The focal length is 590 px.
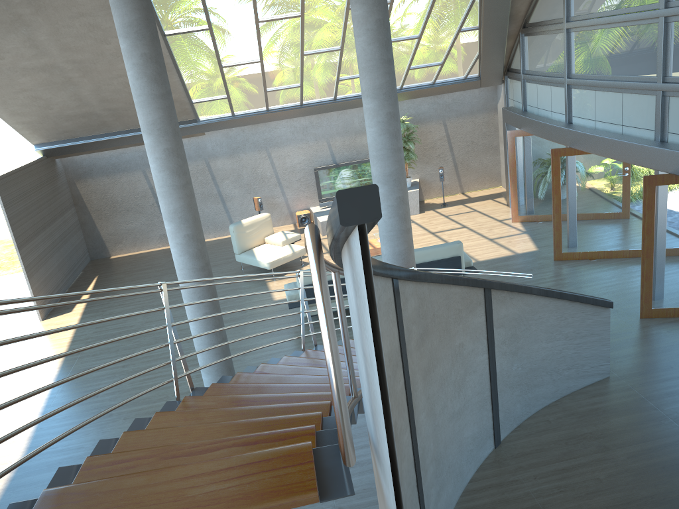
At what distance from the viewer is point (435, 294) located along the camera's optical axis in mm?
4627

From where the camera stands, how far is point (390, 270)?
3.55 metres

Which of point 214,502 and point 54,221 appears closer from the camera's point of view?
point 214,502

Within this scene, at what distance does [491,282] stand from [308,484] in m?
3.79

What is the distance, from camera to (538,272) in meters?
9.97

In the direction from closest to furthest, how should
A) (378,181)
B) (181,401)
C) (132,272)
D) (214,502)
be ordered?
1. (214,502)
2. (181,401)
3. (378,181)
4. (132,272)

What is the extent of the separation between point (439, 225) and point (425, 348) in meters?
9.03

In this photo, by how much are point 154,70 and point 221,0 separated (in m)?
3.83

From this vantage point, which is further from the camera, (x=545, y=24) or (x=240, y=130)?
(x=240, y=130)

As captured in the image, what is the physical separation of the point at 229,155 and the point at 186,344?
6.43m

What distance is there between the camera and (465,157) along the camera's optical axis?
50.4 feet

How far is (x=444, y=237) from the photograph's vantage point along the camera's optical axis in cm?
1240

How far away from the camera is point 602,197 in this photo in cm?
978

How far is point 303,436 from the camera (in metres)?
2.37

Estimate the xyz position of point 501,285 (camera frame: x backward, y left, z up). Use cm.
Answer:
(-550, -152, -29)

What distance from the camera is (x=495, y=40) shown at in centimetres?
1182

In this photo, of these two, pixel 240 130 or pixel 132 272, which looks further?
pixel 240 130

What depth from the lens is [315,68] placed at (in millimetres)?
11655

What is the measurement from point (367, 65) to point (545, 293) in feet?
9.70

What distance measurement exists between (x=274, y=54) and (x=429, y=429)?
8248 mm

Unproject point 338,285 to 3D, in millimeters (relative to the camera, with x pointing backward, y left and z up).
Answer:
(-2865, 5, -150)

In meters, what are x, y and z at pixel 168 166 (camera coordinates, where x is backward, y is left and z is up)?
(-6.01, 1.74, 0.90)

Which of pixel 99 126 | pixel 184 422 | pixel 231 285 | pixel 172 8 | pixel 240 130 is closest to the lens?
pixel 184 422
